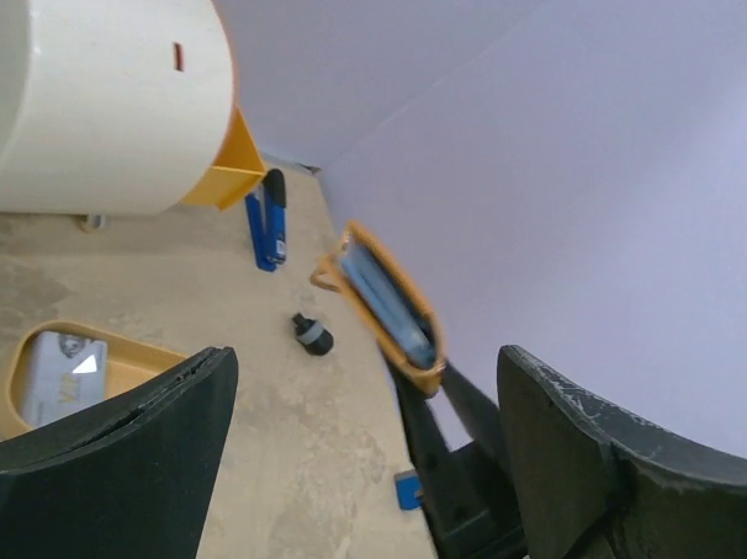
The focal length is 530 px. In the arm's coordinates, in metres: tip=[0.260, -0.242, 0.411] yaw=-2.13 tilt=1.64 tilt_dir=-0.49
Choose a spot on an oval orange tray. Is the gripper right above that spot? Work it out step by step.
Oval orange tray: pixel (8, 393)
Where the gripper would land: left of the image
Error right in the image ≈ -0.018 m (as if seen from straight overhead; perspective puts the point's pixel right of the landing spot)
Error up in the image ≈ 0.136 m
Image right, in the arm's axes = (cos(yaw), sin(yaw)) = (cos(-2.13), sin(-2.13)) = (-0.531, -0.848)
Image up, in the arm's axes = (-sin(yaw), cos(yaw)) = (0.848, -0.531)
Move = error right * image right + error up * image up = -0.018 * (-0.531, -0.848) + 0.136 * (0.848, -0.531) = (0.125, -0.057) m
New position = tip + move = (0.260, -0.242) + (0.125, -0.057) = (0.385, -0.299) m
Distance to move = sqrt(0.125^2 + (-0.057)^2) = 0.137 m
Lined up (within 0.02 m)? 0.137 >= 0.02, so no
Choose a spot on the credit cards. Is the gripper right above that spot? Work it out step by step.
Credit cards: pixel (63, 377)
Where the gripper would land: left of the image
Error right in the image ≈ 0.013 m
Error up in the image ≈ 0.173 m
Image right, in the arm's axes = (cos(yaw), sin(yaw)) = (cos(-2.13), sin(-2.13)) = (-0.531, -0.848)
Image up, in the arm's axes = (-sin(yaw), cos(yaw)) = (0.848, -0.531)
Move = error right * image right + error up * image up = 0.013 * (-0.531, -0.848) + 0.173 * (0.848, -0.531) = (0.140, -0.103) m
New position = tip + move = (0.260, -0.242) + (0.140, -0.103) = (0.400, -0.345) m
Distance to move = sqrt(0.140^2 + (-0.103)^2) = 0.174 m
Lined up (within 0.02 m)? 0.174 >= 0.02, so no
